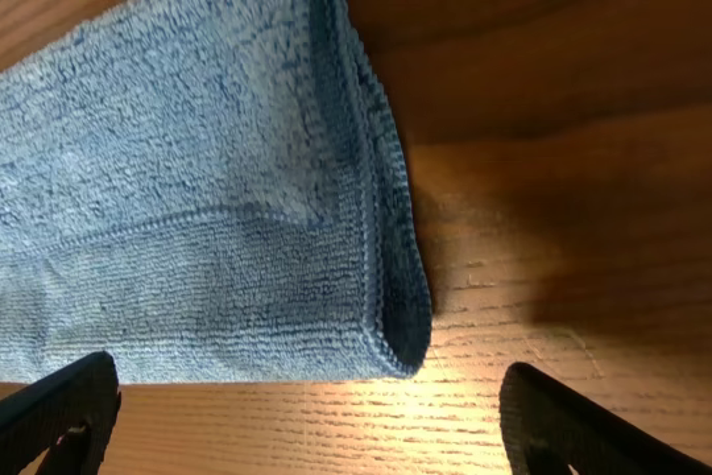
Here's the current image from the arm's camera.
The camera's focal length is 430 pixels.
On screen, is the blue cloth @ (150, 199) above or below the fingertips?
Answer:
above
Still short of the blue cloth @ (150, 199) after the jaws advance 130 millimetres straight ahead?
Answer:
no
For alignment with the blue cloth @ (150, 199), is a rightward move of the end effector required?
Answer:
no
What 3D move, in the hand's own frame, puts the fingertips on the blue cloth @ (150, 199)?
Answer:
50 millimetres left, 25 millimetres up, 55 millimetres forward
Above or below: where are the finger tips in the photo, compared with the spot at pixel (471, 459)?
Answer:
above
